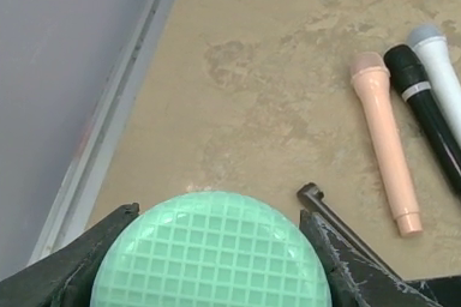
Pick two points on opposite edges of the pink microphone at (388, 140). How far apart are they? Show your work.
Physical size: about 23.1 cm
Opposite edges: (362, 53), (417, 233)
Apparent size = sqrt((417 - 362)^2 + (233 - 53)^2) = 188 px
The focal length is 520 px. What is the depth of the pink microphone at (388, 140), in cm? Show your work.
Distance from the camera = focal length * physical size / apparent size = 520 * 23.1 / 188 = 63.9 cm
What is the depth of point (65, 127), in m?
0.63
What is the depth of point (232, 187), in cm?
61.3
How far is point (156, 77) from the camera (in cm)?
68.2
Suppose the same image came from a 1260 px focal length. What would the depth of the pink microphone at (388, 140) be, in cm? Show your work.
Distance from the camera = focal length * physical size / apparent size = 1260 * 23.1 / 188 = 154.8 cm
